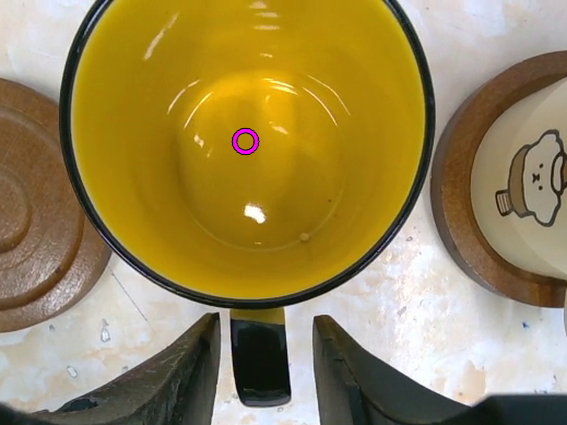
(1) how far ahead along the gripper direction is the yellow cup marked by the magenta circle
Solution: 2.7 inches
